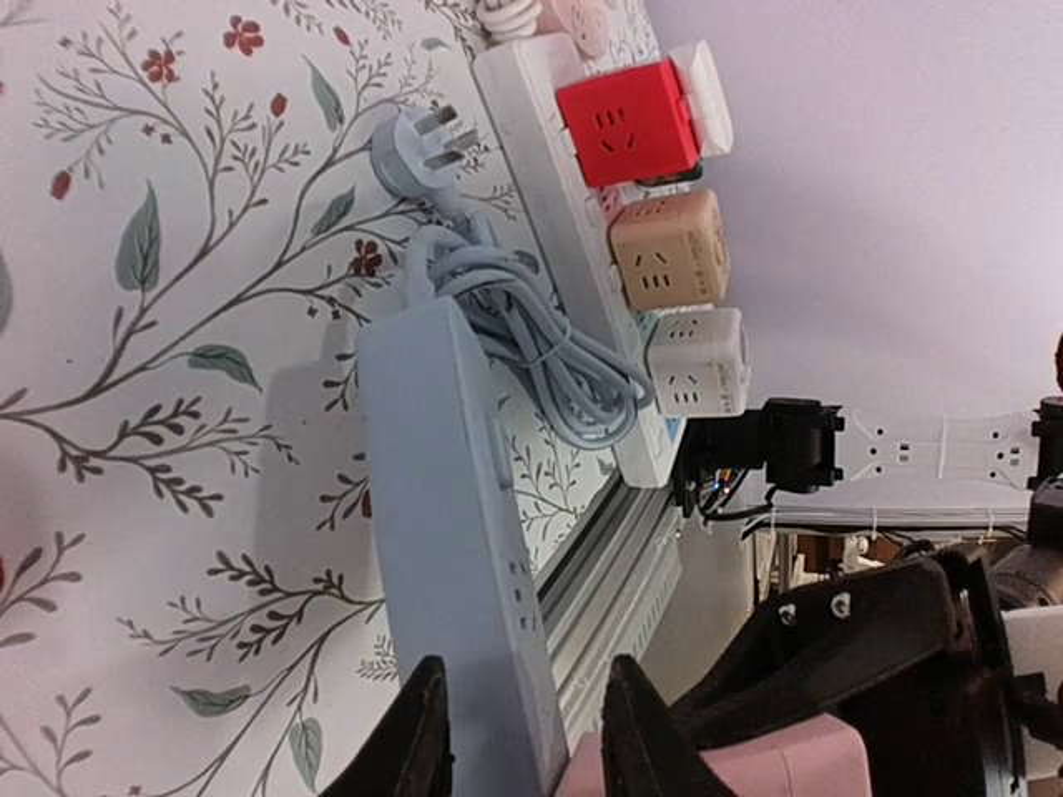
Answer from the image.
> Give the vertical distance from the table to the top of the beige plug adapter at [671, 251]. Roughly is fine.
Its top is 89 mm up.
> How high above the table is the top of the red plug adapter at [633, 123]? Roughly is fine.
It reaches 89 mm.
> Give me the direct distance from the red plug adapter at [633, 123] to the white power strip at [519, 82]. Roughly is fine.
Just about 62 mm.
